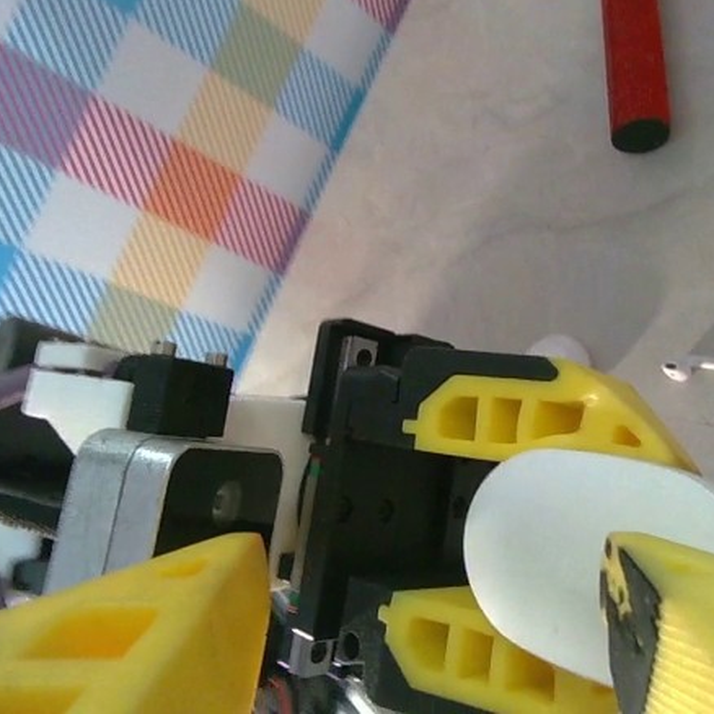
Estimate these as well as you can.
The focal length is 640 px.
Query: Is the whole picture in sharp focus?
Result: No, the image is somewhat soft and grainy, with the nearest yellow part at the lower left looking blurry.
Query: What distance along the pointing axis separates the jaws from the point @ (x=691, y=364)?
Result: 0.25m
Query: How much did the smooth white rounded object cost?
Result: Can't tell from the photo.
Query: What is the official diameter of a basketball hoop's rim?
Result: A standard basketball rim is 18 inches (about 46 cm) across on the inside.
Query: Is the point @ (x=556, y=545) positioned less than 0.09m from the arm's fingertips? (Y/N)
Result: Y
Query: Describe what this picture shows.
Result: Robot grippers with yellow fingers are around a smooth white rounded object above a pale surface, with a colourful checked cloth and a red stick-like item nearby.
